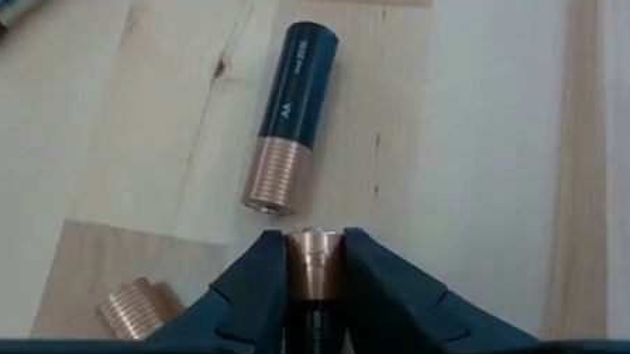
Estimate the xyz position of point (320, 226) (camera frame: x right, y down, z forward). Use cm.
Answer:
(0.1, 1.1, 10.2)

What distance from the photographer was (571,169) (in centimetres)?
10.1

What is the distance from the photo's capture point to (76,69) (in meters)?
0.115

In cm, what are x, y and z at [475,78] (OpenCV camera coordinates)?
(3.6, -2.2, 10.7)

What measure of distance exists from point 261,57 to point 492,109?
5.5 centimetres

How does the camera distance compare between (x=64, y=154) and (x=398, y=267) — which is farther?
(x=64, y=154)

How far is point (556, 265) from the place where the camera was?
0.097m

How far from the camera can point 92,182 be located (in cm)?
10.7

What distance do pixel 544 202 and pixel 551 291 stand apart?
18mm

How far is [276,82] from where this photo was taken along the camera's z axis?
10.3 centimetres

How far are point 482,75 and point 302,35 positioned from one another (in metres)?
0.042

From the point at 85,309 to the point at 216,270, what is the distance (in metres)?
0.032

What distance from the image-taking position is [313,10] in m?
0.114

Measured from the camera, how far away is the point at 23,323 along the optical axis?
0.100 metres

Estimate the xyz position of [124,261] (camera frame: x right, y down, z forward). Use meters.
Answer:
(-0.044, 0.020, 0.102)

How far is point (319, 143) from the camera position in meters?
0.106

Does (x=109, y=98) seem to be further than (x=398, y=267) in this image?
Yes

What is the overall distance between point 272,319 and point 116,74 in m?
0.078

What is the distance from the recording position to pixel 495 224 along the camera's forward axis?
0.099 m

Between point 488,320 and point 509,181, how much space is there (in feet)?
0.137

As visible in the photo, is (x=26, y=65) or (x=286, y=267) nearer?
(x=286, y=267)
